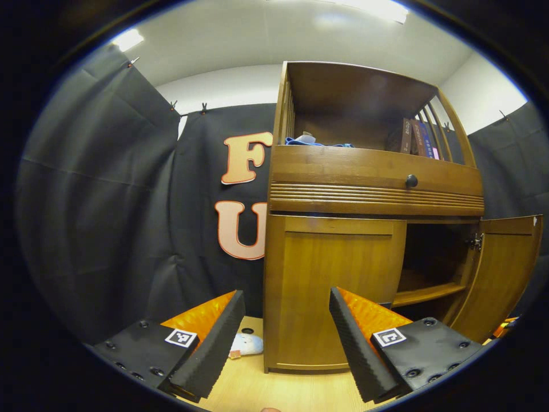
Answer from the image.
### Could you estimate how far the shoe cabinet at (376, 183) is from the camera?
294 mm

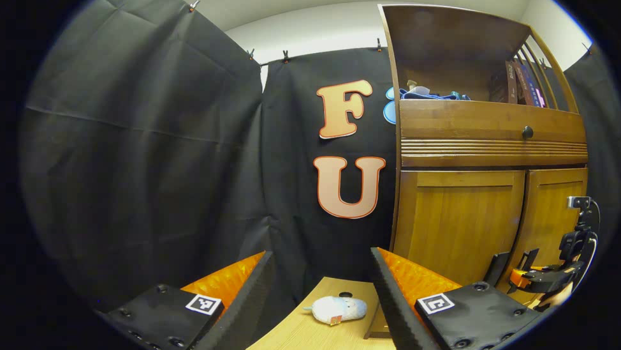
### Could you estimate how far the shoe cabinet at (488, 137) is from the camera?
258 mm

